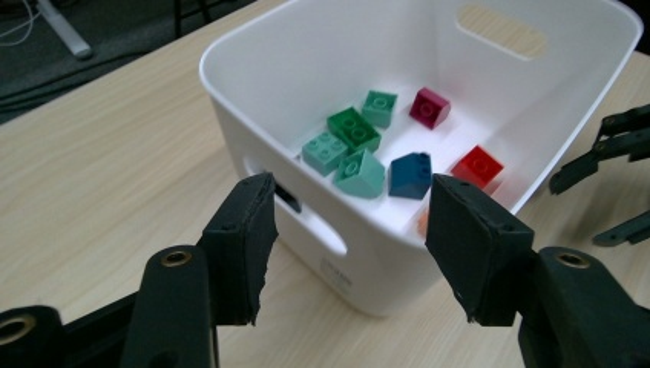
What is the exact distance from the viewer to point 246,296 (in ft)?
0.247

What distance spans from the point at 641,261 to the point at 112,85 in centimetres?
55.8

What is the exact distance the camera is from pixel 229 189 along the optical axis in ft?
1.009

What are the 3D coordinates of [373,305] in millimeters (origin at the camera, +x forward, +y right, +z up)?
(215, 32, -79)

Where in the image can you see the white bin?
(307, 223)

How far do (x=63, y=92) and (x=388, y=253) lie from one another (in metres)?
1.573

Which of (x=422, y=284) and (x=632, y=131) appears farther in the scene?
(x=632, y=131)

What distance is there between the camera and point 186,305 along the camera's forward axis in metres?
0.056

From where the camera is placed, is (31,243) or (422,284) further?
(31,243)

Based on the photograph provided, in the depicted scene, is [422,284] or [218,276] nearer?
[218,276]

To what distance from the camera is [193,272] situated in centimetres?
6.5

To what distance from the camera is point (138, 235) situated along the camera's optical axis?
0.922 ft

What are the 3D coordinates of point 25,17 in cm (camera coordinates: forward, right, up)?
(154.4, -139.2, 77.4)

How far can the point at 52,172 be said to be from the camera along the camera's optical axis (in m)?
0.314

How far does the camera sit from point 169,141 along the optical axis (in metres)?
0.339

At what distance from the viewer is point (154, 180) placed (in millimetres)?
312

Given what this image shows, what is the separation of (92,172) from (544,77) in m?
0.423

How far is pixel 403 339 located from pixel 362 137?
6.82 inches
